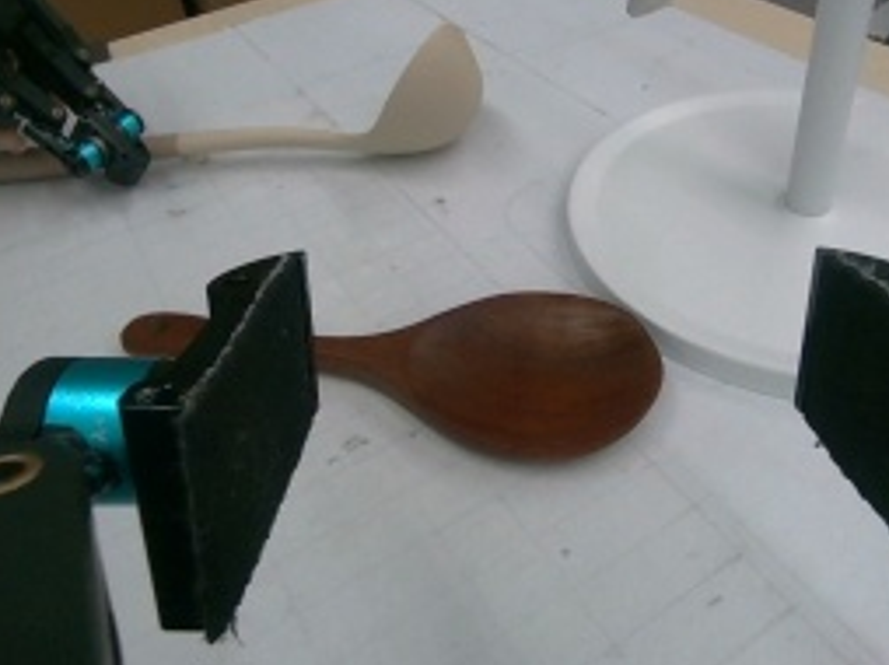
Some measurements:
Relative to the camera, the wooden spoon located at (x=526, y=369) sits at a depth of 276 millimeters.
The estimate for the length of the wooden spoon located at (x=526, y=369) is 110 millimeters.
